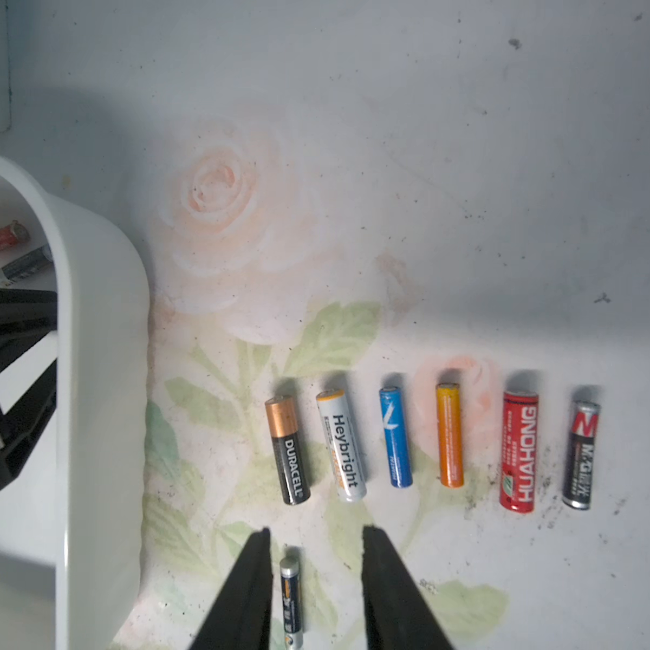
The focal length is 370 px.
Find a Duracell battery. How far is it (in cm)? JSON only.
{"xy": [283, 421], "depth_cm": 17.4}
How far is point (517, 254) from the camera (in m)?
0.16
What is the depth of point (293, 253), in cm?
17.9
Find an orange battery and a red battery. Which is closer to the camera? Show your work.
Orange battery: at (449, 400), depth ≈ 16.1 cm
Red battery: at (5, 238), depth ≈ 19.9 cm
Depths: 16.1 < 19.9
Closer to the camera: orange battery
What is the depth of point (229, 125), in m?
0.18
